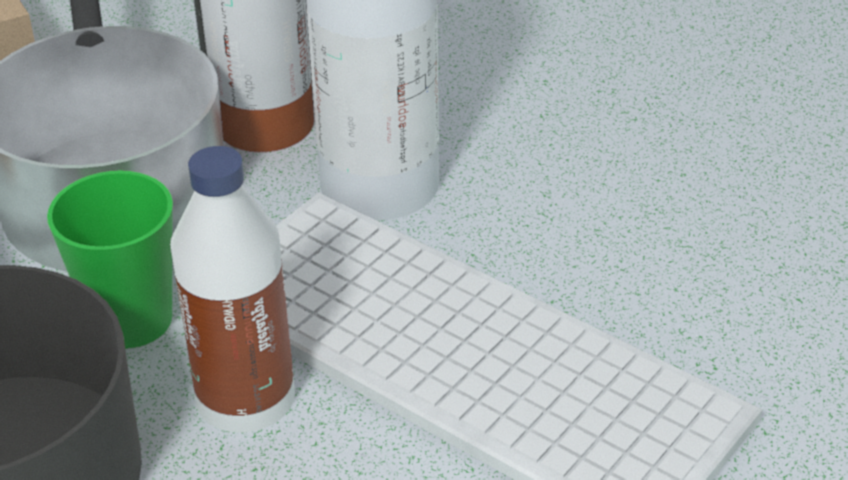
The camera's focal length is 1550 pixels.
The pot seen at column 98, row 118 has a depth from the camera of 118.0 cm.
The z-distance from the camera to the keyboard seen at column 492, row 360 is 97.7 cm.
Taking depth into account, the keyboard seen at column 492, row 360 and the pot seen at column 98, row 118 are 39.4 cm apart.
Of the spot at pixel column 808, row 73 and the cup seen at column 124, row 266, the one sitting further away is the spot at pixel column 808, row 73.
